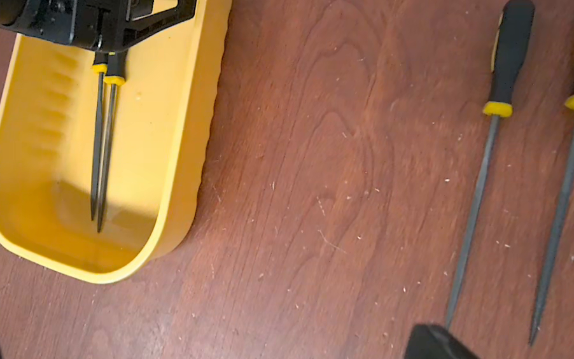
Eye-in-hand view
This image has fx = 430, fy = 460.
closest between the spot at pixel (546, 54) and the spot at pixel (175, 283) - The spot at pixel (546, 54)
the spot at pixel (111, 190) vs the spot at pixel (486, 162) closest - The spot at pixel (486, 162)
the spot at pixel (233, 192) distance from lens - 30.3 cm
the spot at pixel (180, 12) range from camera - 25.7 cm
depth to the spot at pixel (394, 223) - 27.5 cm
